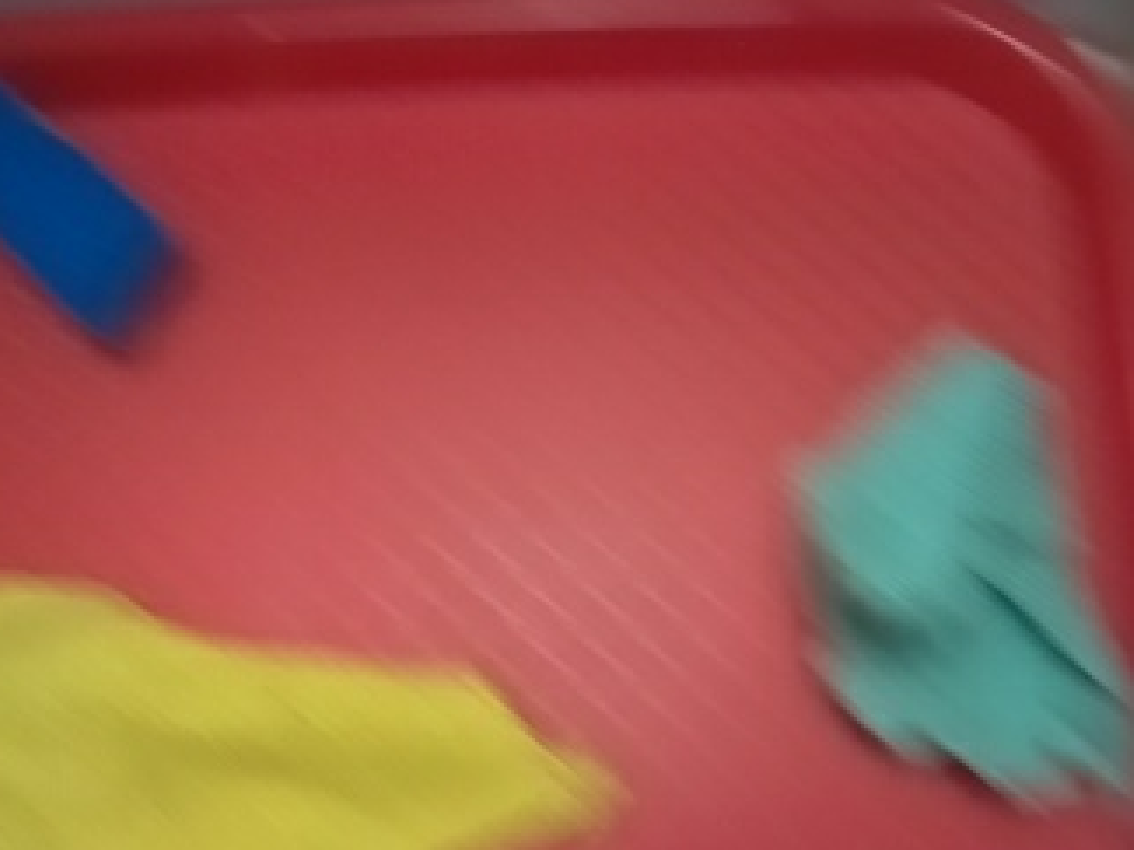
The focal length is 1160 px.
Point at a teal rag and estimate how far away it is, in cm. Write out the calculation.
Pixel: (964, 645)
Edge pixels: (819, 631), (1073, 553)
Apparent size = √((1073 - 819)² + (631 - 553)²) = 266 px
Actual size ≈ 5.7 cm
Depth = focal length · actual size / apparent size = 1160 · 5.7 / 266 = 24.9 cm
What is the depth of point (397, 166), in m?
0.27
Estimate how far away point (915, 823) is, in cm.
23.9
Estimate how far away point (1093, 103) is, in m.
0.26
